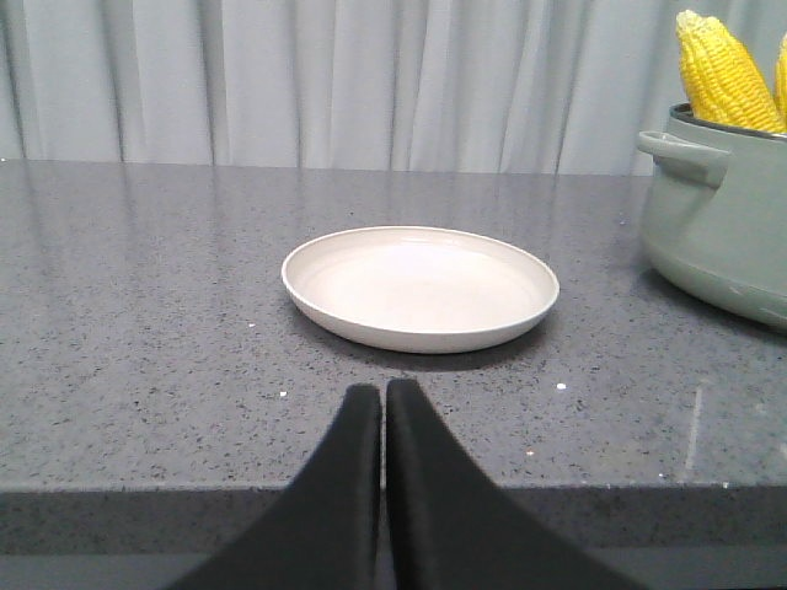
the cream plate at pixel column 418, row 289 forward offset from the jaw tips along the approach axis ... 326 mm
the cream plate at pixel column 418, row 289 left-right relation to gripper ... right
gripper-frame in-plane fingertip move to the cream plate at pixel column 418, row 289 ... 34 mm right and 114 mm down
